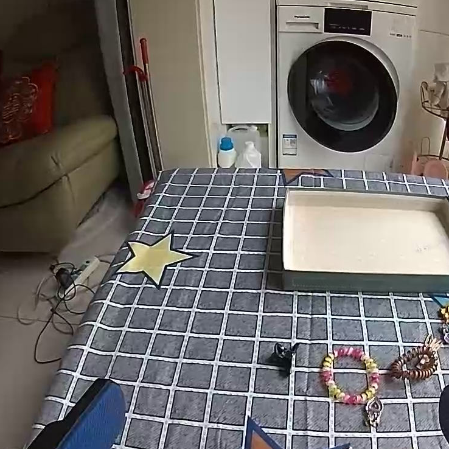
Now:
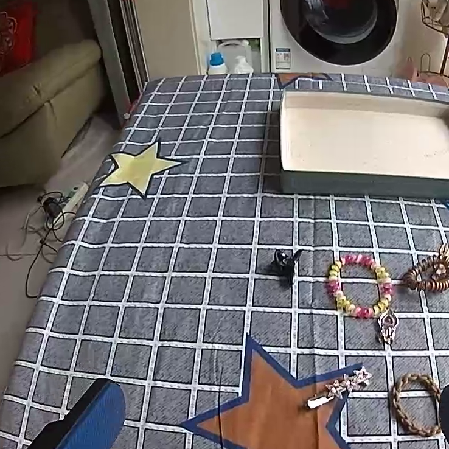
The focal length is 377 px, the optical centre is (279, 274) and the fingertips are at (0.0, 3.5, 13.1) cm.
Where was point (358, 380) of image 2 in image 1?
out of view
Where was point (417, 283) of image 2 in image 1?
[402, 372]
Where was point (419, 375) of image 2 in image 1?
out of view
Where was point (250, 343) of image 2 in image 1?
[251, 424]
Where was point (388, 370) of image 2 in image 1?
out of view
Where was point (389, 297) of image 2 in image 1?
[375, 385]
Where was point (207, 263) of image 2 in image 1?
[214, 352]
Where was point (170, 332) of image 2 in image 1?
[179, 412]
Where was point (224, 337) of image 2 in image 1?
[228, 418]
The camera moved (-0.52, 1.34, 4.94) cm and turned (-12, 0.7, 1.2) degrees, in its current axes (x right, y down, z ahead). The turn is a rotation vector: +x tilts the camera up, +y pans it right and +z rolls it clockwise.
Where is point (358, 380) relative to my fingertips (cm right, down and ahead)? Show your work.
Match in image 1: out of view, so can't triangulate
Depth by eye ~ 30.4 cm
Right of the camera ~ 6.7 cm
Down from the camera ~ 9.0 cm
Offset = (right, down, depth) - fingertips = (6.7, 9.0, 30.4) - (0.0, 3.5, 13.1) = (6.7, 5.5, 17.3) cm
If I closed now, would that point be between the fingertips? no
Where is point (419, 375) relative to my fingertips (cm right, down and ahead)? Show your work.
Match in image 1: out of view, so can't triangulate
Depth by eye ~ 30.3 cm
Right of the camera ~ 12.2 cm
Down from the camera ~ 8.8 cm
Offset = (right, down, depth) - fingertips = (12.2, 8.8, 30.3) - (0.0, 3.5, 13.1) = (12.2, 5.3, 17.2) cm
If I closed now, would that point be between the fingertips? no
